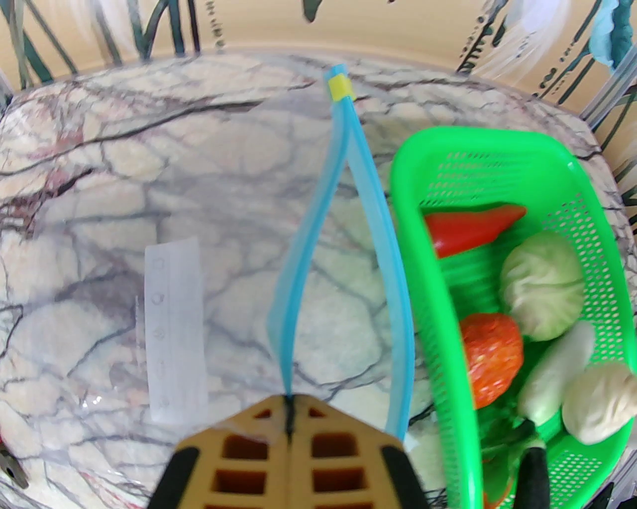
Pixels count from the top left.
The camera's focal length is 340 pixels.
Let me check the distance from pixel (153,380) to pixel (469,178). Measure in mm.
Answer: 318
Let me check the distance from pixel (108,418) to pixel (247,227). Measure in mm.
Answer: 207
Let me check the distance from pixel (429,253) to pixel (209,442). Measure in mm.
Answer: 162
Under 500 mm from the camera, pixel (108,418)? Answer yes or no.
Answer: yes
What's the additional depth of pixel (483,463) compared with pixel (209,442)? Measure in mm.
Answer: 132
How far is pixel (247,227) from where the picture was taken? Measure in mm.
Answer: 284
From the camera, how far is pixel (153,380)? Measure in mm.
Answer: 230
